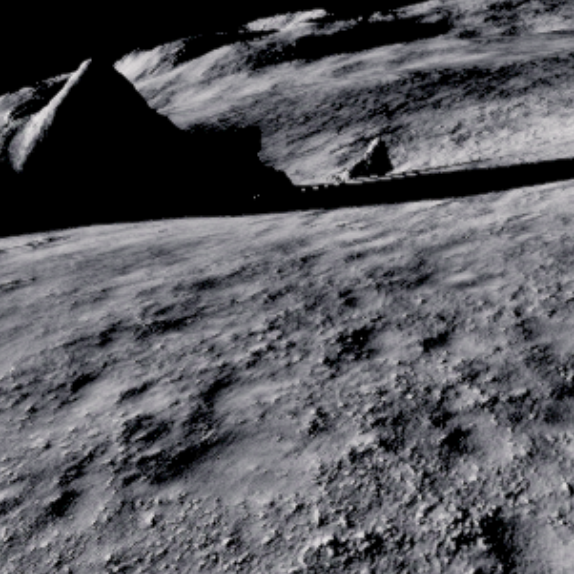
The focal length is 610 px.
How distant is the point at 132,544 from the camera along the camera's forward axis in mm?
5342

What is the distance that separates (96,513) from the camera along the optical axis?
5.76 meters

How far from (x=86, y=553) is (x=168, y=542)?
30.9 inches

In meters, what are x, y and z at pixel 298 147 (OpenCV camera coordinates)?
(0.53, -12.47, 58.95)

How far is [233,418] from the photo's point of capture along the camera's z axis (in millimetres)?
7225

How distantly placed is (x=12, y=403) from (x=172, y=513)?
12.2 feet

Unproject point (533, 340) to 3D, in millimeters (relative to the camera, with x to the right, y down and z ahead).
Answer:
(3016, 739, 8352)

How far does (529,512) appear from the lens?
17.9ft

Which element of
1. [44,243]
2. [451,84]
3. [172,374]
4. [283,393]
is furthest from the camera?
[451,84]

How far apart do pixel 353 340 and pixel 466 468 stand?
313cm

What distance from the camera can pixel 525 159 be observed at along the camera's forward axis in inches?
861

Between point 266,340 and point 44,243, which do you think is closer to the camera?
point 266,340

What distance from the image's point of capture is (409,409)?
7.09 meters

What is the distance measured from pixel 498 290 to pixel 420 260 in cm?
203

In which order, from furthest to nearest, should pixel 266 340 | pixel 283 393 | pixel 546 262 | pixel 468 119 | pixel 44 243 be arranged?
pixel 468 119 → pixel 44 243 → pixel 546 262 → pixel 266 340 → pixel 283 393

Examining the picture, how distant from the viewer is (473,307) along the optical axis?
9527mm

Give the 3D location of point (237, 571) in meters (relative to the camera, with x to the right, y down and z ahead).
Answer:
(-0.43, 2.43, 4.98)

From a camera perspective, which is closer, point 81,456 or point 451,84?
point 81,456

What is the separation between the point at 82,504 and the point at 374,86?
2980 inches

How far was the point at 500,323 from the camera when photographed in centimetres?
893

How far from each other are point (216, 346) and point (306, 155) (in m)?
48.7

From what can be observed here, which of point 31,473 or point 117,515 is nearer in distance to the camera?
point 117,515

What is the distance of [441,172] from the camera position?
2241cm
